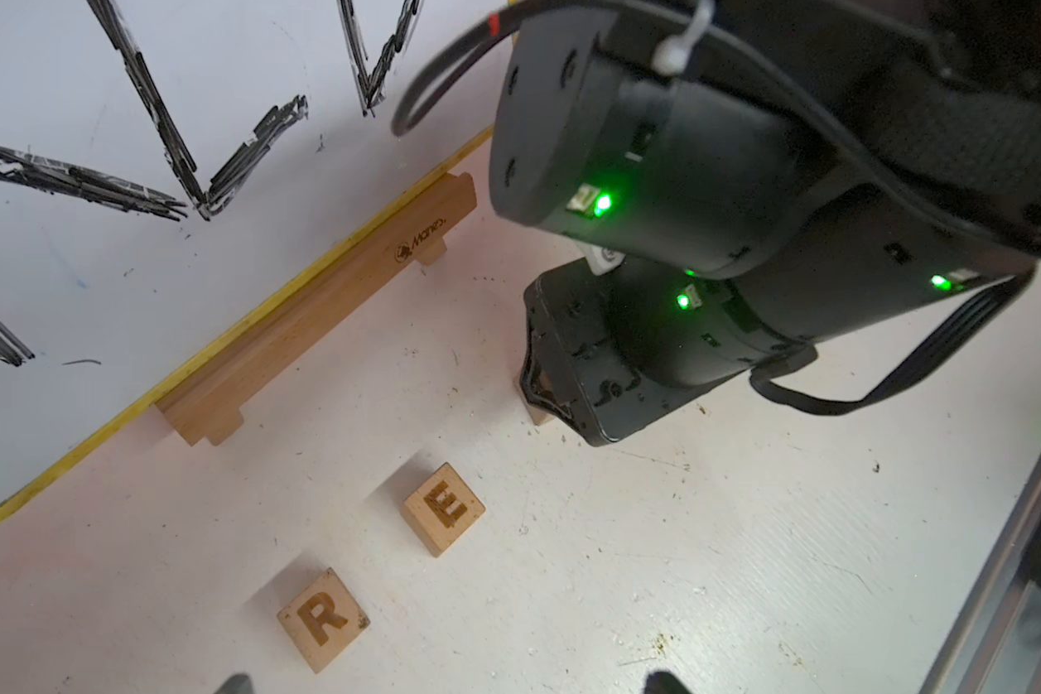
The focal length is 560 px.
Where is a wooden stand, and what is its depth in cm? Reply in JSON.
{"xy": [207, 398], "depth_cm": 25.0}
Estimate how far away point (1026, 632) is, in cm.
31.5
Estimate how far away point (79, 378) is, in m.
0.222
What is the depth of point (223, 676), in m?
0.260
